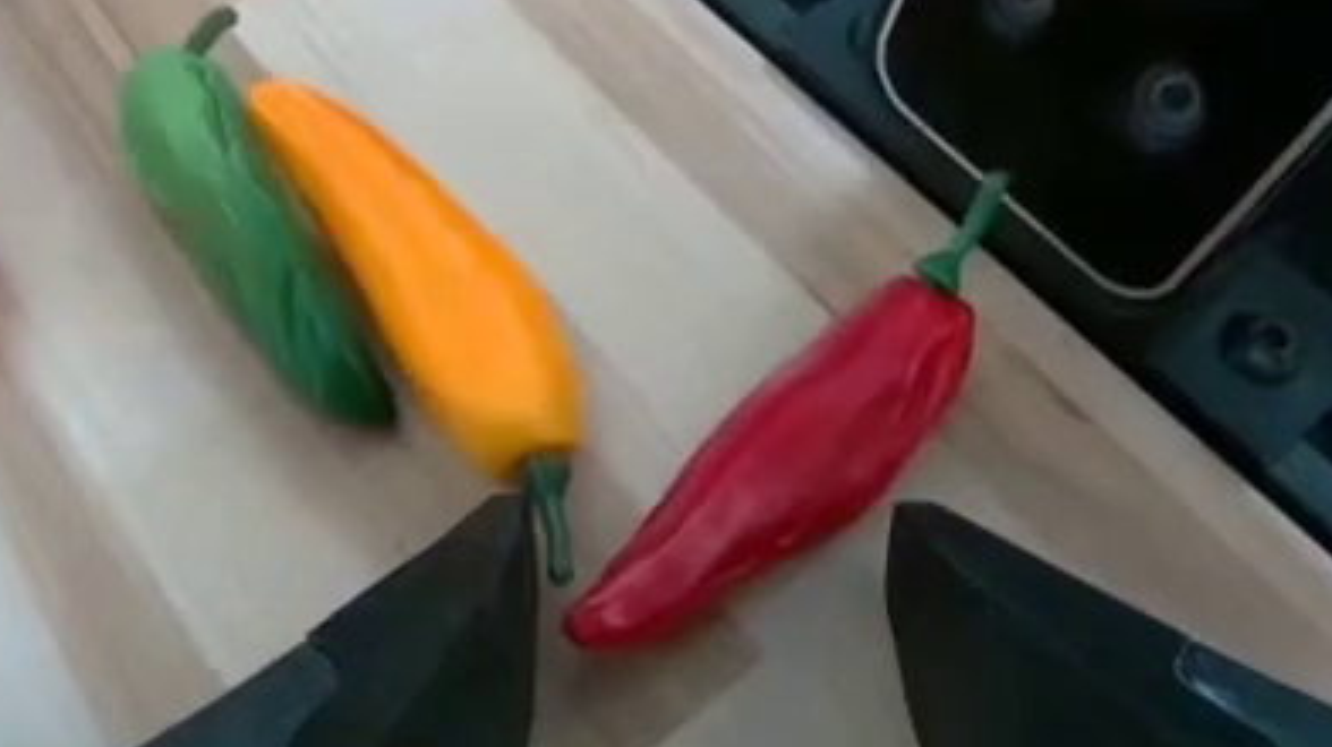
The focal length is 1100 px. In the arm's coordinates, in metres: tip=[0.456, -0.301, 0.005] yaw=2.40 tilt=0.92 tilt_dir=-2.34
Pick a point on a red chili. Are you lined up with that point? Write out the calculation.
Red chili: pixel (800, 460)
Where the gripper would land if lowered vertically: (714, 559)
Gap right in the picture ≈ 0.007 m
Gap up in the picture ≈ 0.007 m
Picture right, in the arm's axes = (cos(yaw), sin(yaw)) = (cos(2.40), sin(2.40)) = (-0.737, 0.675)
Picture up, in the arm's axes = (-sin(yaw), cos(yaw)) = (-0.675, -0.737)
Move = gap right × picture right + gap up × picture up = 0.007 × (-0.737, 0.675) + 0.007 × (-0.675, -0.737) = (-0.010, 0.000) m
Target = tip + move = (0.456, -0.301) + (-0.010, 0.000) = (0.446, -0.301) m
Length of the move = √((-0.010)² + 0.000²) = 0.010 m
Lined up (within 0.02 m)? 0.010 < 0.02, so yes
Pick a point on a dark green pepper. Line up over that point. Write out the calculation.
Dark green pepper: pixel (212, 185)
Where the gripper would land if lowered vertically: (714, 559)
Gap right in the picture ≈ -0.054 m
Gap up in the picture ≈ 0.038 m
Picture right, in the arm's axes = (cos(yaw), sin(yaw)) = (cos(2.40), sin(2.40)) = (-0.737, 0.675)
Picture up, in the arm's axes = (-sin(yaw), cos(yaw)) = (-0.675, -0.737)
Move = gap right × picture right + gap up × picture up = -0.054 × (-0.737, 0.675) + 0.038 × (-0.675, -0.737) = (0.014, -0.064) m
Target = tip + move = (0.456, -0.301) + (0.014, -0.064) = (0.470, -0.365) m
Length of the move = √(0.014² + (-0.064)²) = 0.066 m
Lined up to begin with (within 0.02 m)? 0.066 ≥ 0.02, so no
